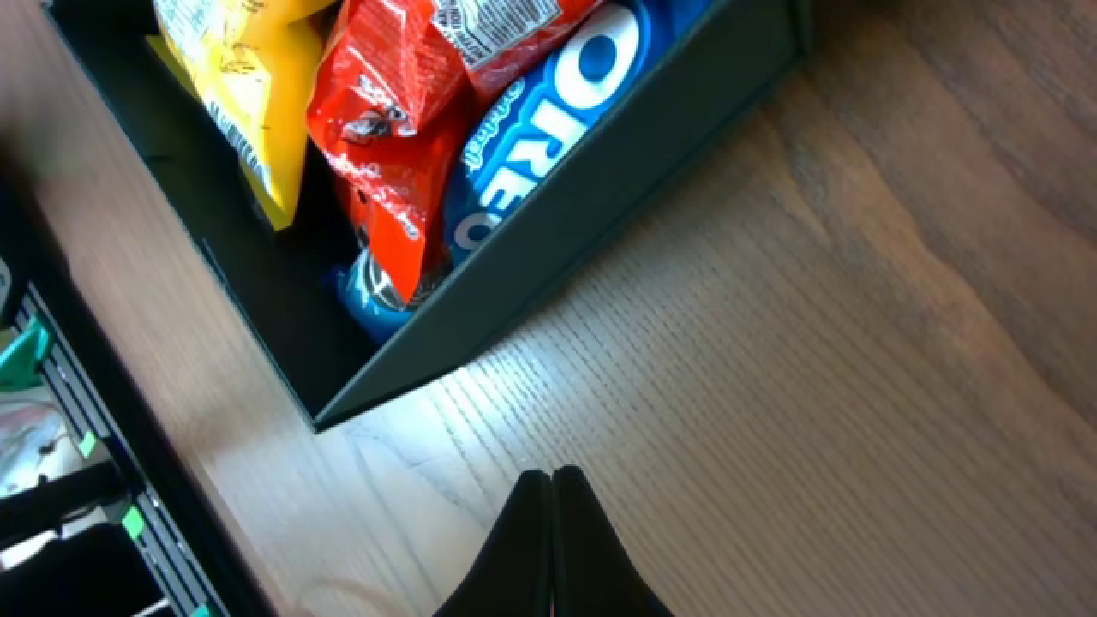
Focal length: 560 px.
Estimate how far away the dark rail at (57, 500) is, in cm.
34.8
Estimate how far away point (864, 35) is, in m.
0.160
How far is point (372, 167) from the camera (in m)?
0.168
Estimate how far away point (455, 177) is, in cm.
17.9
